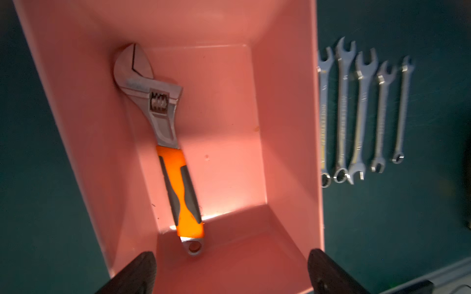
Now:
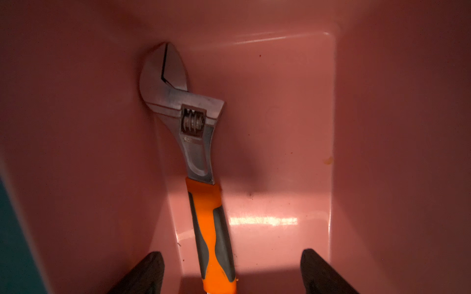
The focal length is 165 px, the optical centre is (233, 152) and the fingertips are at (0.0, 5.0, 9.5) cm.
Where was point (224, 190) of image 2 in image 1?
[186, 154]
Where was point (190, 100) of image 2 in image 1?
[156, 85]
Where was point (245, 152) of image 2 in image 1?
[199, 124]
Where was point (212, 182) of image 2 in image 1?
[177, 147]
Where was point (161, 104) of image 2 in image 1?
[133, 88]
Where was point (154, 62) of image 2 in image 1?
[125, 57]
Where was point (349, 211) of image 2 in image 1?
[281, 156]
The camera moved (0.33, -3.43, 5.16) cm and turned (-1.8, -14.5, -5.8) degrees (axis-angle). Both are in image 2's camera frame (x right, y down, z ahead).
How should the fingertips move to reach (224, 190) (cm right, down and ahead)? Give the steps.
Match in image 1: (186, 154)
Lens distortion: small
Without the rotation = (186, 154) rotated by (1.8, 14.5, 5.8) degrees = (229, 146)
Disparity in y = 146 - 190 = -44 px
Pixels from centre = 146 - 152 = -6 px
Depth = (focal length × move down - pixels from centre × move ahead) / disparity = (165 × (-3.43) - (-6) × 5.16) / (-44) = (-565.95 - (-30.96)) / (-44) = -534.99 / (-44) = 12.2 cm
Right of the camera ≈ -0.6 cm
Down from the camera ≈ 2.6 cm
From the fingertips = (right, down, depth) - fingertips = (-0.6, 2.6, 12.2) - (0.0, 5.0, 9.5) = (-0.6, -2.4, 2.7) cm
Would the fingertips close on that exact spot? no
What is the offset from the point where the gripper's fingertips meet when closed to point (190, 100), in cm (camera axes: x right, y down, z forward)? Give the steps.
Match in image 1: (156, 85)
Lens distortion: small, but non-square pixels can throw off triangulation
Estimated depth ≈ 10.9 cm
Right of the camera ≈ -2.9 cm
Down from the camera ≈ -3.2 cm
From the fingertips = (right, down, depth) - fingertips = (-2.9, -3.2, 10.9) - (0.0, 5.0, 9.5) = (-2.9, -8.2, 1.4) cm
Would the fingertips close on that exact spot? no
